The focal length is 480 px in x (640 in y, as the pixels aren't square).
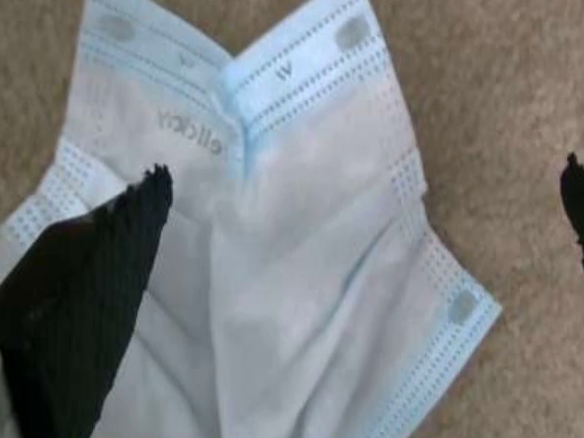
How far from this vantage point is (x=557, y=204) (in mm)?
137

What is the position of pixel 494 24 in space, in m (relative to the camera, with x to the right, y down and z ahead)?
(0.059, -0.043, 0.134)

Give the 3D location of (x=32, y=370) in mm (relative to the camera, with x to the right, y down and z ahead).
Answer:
(-38, 17, 76)

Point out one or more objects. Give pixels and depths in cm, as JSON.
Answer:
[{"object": "mask", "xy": [270, 226], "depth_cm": 14.2}]

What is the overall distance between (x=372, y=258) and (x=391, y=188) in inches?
0.65

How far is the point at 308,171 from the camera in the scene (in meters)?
0.140

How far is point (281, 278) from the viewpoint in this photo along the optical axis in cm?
14.2

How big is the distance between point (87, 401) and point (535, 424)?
12.5cm

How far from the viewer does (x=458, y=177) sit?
139 mm

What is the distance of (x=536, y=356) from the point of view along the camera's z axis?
0.141 meters

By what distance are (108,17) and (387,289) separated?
102 mm

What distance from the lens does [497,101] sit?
0.136 meters

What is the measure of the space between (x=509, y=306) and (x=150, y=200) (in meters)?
0.104

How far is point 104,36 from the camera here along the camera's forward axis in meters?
0.145

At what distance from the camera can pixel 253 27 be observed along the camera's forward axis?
14.3cm
